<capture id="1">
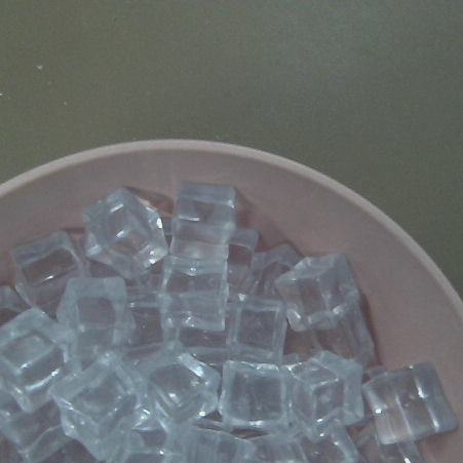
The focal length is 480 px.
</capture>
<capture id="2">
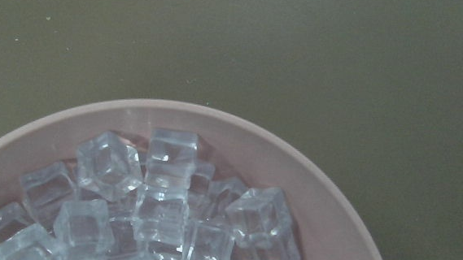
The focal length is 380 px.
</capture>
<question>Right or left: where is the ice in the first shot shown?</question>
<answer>Left.</answer>
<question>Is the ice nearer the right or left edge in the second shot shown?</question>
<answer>Left.</answer>
